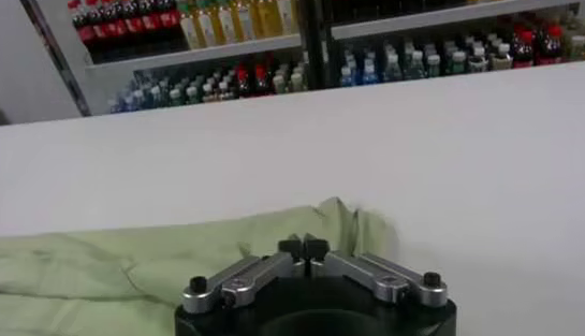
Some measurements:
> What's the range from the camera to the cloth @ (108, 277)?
Approx. 322 millimetres.
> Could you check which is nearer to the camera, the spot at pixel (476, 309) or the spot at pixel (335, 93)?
The spot at pixel (476, 309).
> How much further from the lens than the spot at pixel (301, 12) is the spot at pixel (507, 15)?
Approx. 170 millimetres.
